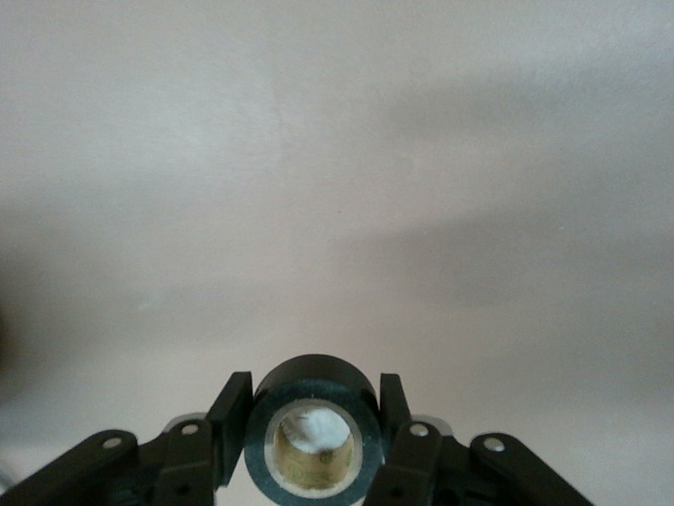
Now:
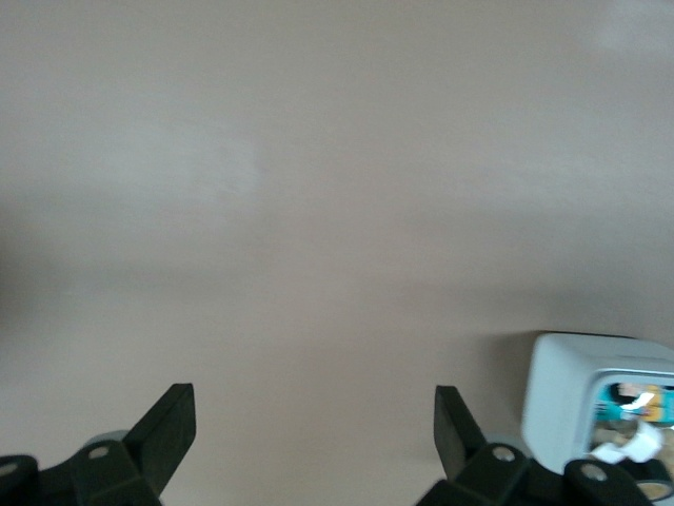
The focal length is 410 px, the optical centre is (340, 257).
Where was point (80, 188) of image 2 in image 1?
[114, 148]
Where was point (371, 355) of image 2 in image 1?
[611, 303]
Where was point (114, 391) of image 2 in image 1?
hidden
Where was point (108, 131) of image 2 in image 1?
[128, 40]
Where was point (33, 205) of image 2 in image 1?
[57, 191]
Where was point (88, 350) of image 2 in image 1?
[193, 375]
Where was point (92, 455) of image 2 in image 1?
on the gripper
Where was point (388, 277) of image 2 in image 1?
[634, 174]
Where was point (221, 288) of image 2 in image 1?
[361, 251]
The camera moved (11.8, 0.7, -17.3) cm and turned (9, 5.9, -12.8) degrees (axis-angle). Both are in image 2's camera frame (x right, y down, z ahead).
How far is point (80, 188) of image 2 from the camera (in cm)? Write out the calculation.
In image 1: (114, 148)
Lens distortion: small
Without the rotation = (114, 148) rotated by (-9, -5.9, 12.8) degrees = (90, 157)
Shift in y = 157 - 188 = -31 px
Pixels from centre = 157 - 257 = -100 px
Depth = (focal length × move down - pixels from centre × move ahead) / shift = (410 × 0.7 - (-100) × (-17.3)) / (-31) = (287 - 1730) / (-31) = -1443 / (-31) = 46.5 cm
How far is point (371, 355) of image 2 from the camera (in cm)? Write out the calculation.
In image 1: (611, 303)
Lens distortion: small
Without the rotation = (611, 303) rotated by (-9, -5.9, 12.8) degrees = (540, 419)
Shift in x = 540 - 371 = 169 px
Pixels from centre = 540 - 340 = 200 px
Depth = (focal length × move right - pixels from centre × move ahead) / shift = (410 × 11.8 - 200 × (-17.3)) / 169 = (4838 - (-3460)) / 169 = 8298 / 169 = 49.1 cm
